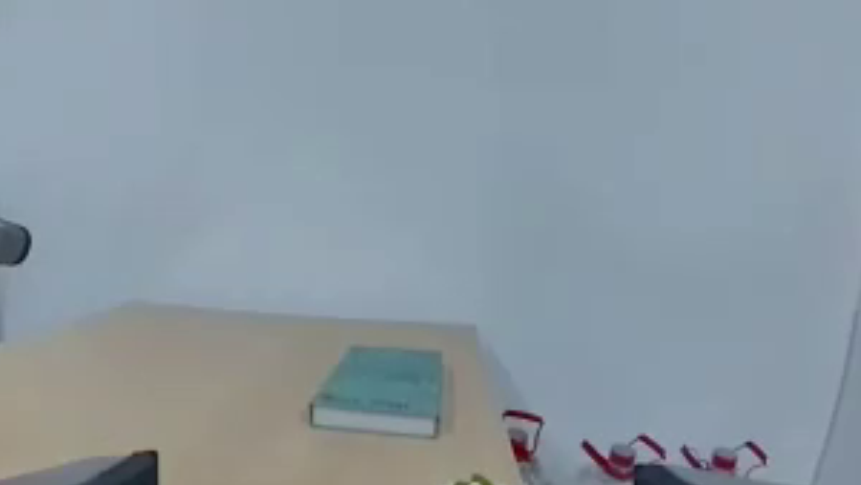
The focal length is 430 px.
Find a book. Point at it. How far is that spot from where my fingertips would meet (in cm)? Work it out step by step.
Where the fingertips would meet: at (356, 465), depth: about 10.7 cm
Book: at (388, 391), depth: about 58.4 cm
Forward = object depth - fingertip depth = 58.4 - 10.7 = 47.7 cm
Right of the fingertips: about 1.5 cm
Down from the fingertips: about 12.7 cm
Total distance = sqrt(forward^2 + right^2 + down^2) = sqrt(47.7^2 + 1.5^2 + 12.7^2) = 49.4 cm
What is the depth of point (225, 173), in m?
1.16
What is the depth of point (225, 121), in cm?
114.5
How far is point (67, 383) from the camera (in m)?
0.61
